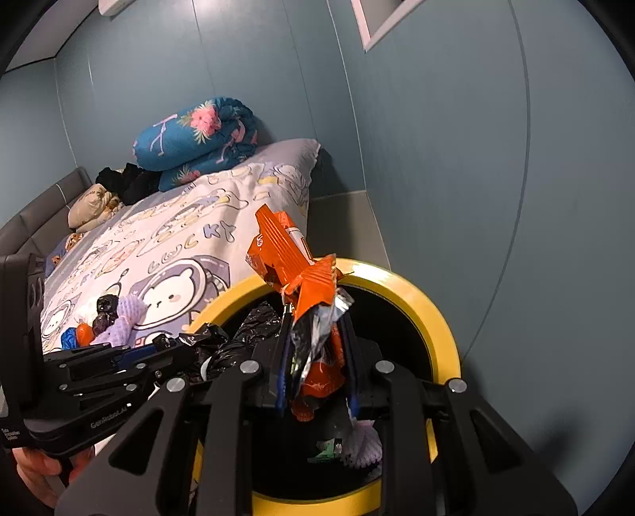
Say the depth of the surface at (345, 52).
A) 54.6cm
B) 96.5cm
B)
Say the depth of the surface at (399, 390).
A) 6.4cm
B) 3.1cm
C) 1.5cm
A)
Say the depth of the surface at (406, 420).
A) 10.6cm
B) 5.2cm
B)
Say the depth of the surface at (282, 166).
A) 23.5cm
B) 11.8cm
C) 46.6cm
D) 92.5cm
D)
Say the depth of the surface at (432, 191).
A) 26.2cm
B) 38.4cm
B)
